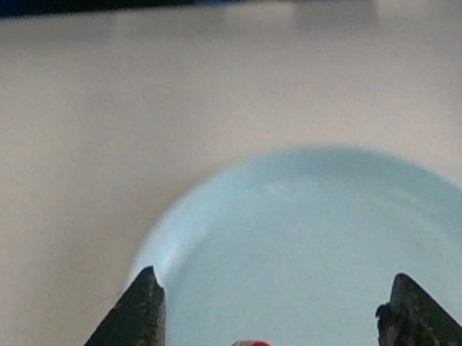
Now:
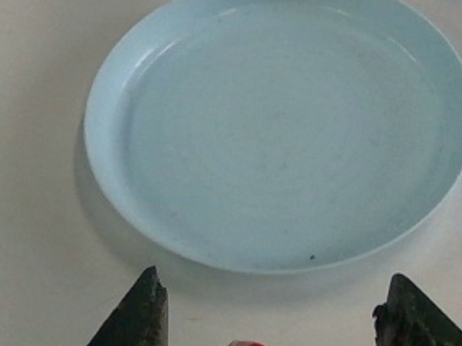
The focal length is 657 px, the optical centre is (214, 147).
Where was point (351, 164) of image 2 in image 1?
out of view
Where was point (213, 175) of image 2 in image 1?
out of view
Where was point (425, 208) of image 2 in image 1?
out of view
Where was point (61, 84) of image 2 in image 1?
[90, 264]
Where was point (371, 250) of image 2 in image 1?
out of view
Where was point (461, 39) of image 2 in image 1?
out of view
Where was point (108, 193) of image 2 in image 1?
out of view
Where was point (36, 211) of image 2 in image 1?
out of view
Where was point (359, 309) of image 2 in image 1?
out of view
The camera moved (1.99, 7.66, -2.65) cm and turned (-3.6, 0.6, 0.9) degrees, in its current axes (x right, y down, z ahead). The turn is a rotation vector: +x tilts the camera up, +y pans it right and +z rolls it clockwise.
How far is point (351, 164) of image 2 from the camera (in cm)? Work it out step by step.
Match in image 1: out of view, so can't triangulate
Estimated depth ≈ 31.1 cm
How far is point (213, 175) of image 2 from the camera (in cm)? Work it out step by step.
Match in image 1: out of view, so can't triangulate
Estimated depth ≈ 31.6 cm
